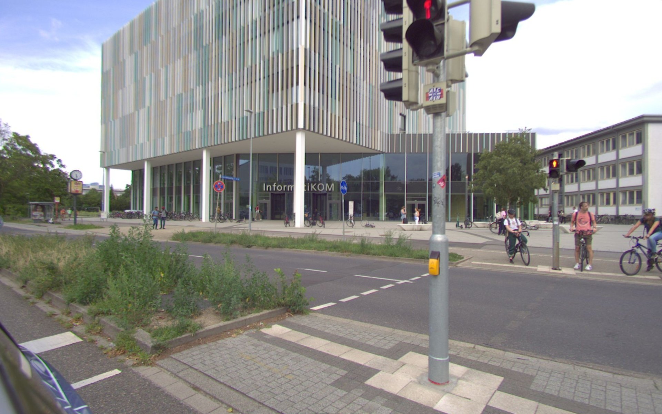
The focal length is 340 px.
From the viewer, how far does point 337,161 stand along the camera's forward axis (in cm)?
4730

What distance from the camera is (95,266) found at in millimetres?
6063

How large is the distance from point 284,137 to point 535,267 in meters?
25.8

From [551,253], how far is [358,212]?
28.4 metres

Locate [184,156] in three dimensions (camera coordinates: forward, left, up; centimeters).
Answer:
(4260, 1743, 598)

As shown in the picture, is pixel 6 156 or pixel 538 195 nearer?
pixel 538 195

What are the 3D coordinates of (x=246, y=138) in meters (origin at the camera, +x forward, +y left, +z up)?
(33.20, 7.71, 6.35)

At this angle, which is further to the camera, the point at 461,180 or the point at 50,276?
the point at 461,180

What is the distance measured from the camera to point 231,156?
4286cm

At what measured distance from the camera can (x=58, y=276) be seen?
229 inches

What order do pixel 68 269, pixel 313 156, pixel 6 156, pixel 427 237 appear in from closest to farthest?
pixel 68 269
pixel 427 237
pixel 313 156
pixel 6 156

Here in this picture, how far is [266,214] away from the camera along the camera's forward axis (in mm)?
41244

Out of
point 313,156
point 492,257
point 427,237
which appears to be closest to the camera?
point 492,257

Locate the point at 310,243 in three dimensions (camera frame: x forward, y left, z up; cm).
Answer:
(1508, 69, -160)

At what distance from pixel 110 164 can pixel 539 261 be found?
59.4m

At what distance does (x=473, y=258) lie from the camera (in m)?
11.3

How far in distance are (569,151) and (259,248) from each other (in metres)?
51.9

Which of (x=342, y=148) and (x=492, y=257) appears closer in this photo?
(x=492, y=257)

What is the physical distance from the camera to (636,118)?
37180 mm

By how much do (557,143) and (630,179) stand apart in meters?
14.3

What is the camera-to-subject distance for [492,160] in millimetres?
19208

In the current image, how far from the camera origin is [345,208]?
40.4 metres

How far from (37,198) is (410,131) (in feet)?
237
